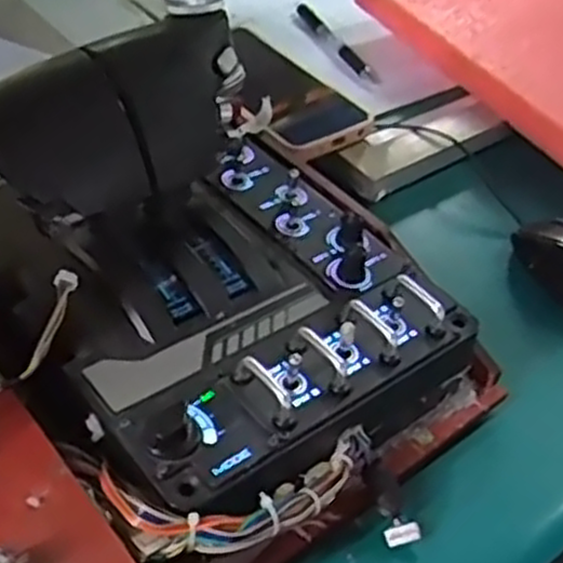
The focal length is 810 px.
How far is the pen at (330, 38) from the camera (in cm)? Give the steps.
Opposite edges: (296, 5), (376, 82)
True size parallel to the image plane ≈ 9.8 cm
Apparent size = √((376 - 296)² + (82 - 5)²) = 111 px
Distance from the camera = focal length × true size / apparent size = 810 × 9.8 / 111 = 71.5 cm
